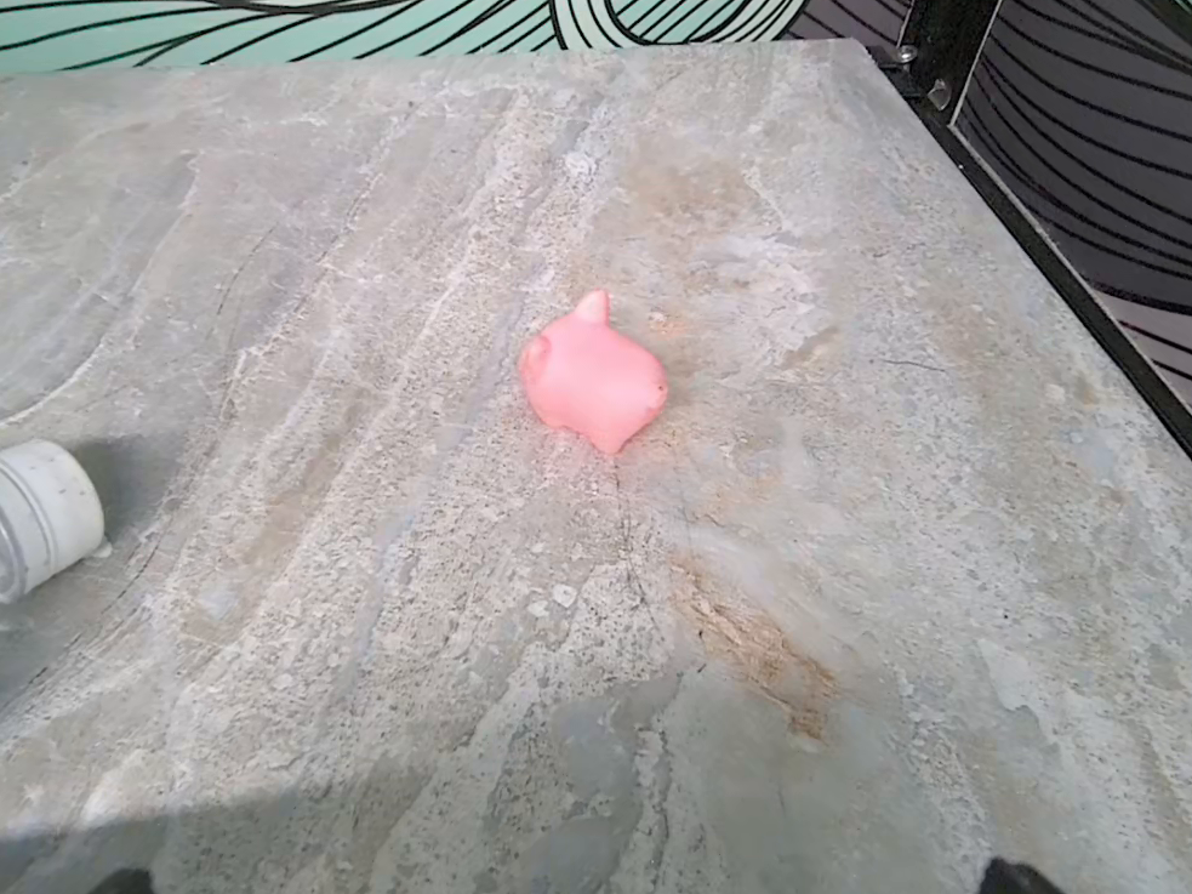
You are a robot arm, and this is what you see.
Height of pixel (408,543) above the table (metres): 0.00
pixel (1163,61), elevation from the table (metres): 0.04
